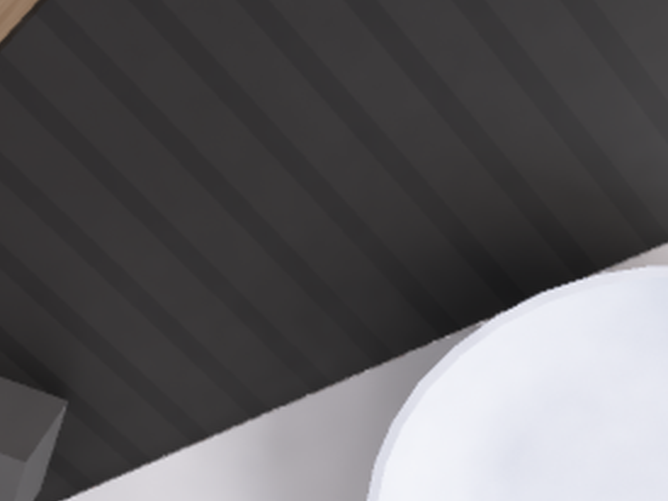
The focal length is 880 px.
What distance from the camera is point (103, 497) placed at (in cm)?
27.7

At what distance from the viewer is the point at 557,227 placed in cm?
24.3

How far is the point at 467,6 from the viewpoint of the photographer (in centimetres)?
22.7

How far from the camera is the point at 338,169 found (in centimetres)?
24.1

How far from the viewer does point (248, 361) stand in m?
0.261

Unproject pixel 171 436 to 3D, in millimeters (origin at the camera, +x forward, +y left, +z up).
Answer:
(270, 51, -58)

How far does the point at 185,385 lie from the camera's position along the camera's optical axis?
264mm

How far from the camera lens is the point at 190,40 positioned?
233 millimetres

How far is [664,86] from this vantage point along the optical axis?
0.230 meters

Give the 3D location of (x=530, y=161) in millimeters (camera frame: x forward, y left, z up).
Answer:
(238, -53, 24)

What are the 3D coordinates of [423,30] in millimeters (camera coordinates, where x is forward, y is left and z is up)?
(229, -23, 55)

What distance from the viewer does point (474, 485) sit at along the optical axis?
10.37 inches
